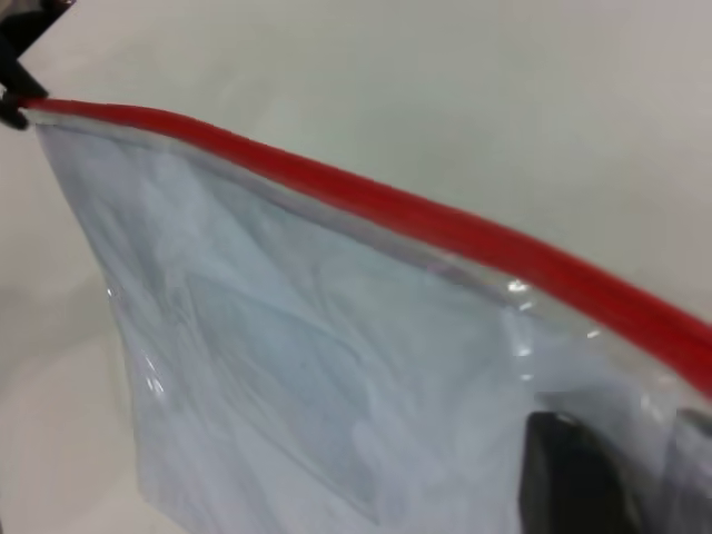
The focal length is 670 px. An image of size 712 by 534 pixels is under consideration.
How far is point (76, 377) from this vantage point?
0.469 metres

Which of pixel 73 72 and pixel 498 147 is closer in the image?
pixel 498 147

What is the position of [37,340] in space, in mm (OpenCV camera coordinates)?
(-234, 51, 511)

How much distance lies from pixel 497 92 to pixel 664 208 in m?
0.124

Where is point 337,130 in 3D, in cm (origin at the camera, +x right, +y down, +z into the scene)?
(-0.8, -9.4, 44.6)

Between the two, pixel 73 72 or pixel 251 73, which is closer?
pixel 251 73

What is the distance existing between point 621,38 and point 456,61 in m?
0.096

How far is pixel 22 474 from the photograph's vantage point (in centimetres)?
45.3

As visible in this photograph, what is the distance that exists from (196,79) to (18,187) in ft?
0.691

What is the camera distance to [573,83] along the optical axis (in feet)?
1.201

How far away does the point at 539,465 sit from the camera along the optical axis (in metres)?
0.111

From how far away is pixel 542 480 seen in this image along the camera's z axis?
0.346 feet

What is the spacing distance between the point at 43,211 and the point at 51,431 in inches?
8.54

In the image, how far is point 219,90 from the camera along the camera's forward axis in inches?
21.13

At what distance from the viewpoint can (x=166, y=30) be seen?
0.623 m

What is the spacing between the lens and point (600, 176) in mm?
332

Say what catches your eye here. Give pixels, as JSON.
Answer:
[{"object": "red zipper", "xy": [445, 229]}]

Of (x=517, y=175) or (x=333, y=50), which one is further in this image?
(x=333, y=50)
